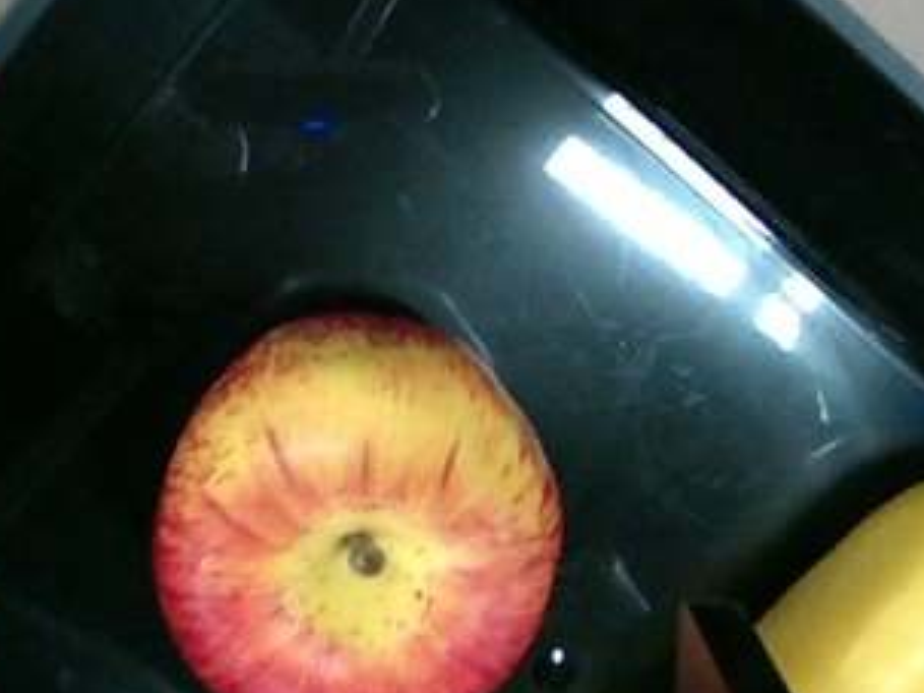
Prompt: To blur out the banana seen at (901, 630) for privacy, which half of the image can stay sharp, left or right?
Response: left

Prompt: Which edge of the photo, left or right, is the banana nearer to?
Response: right

